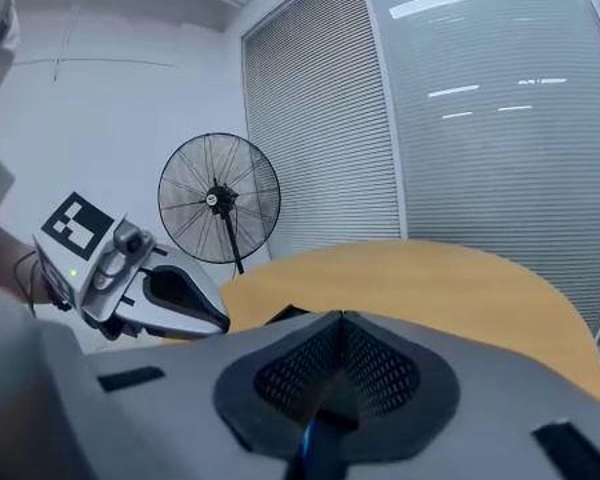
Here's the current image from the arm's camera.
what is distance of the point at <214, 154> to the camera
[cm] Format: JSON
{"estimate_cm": 108.9}
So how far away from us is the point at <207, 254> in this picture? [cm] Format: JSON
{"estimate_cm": 121.8}
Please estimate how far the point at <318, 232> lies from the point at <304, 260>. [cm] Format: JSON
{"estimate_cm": 46.7}
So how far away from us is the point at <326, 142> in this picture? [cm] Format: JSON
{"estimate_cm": 100.2}
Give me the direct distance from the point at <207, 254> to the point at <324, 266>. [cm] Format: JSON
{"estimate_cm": 81.8}
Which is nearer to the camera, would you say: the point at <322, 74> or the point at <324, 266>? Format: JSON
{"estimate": "point at <324, 266>"}
